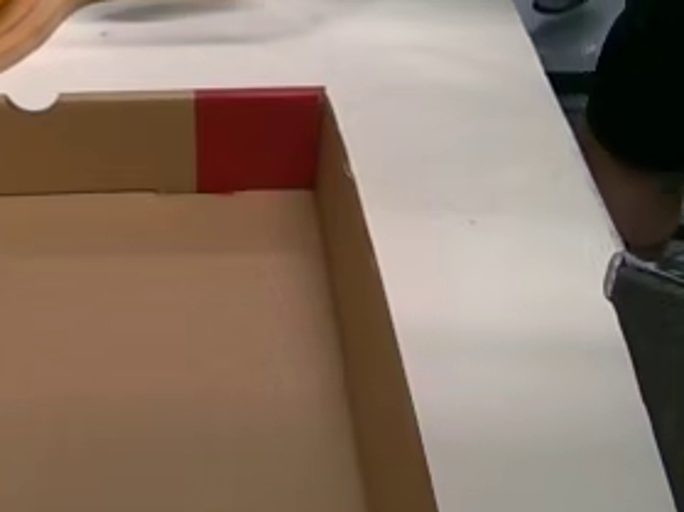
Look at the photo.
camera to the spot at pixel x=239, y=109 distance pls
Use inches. Roughly 13.9 inches.
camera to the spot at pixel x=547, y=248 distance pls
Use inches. Roughly 14.9 inches.
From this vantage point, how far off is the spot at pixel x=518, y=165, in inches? Roughly 16.3 inches.
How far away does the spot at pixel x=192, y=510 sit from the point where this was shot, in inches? Roughly 11.3 inches.
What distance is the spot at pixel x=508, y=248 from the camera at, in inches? Roughly 14.9 inches.
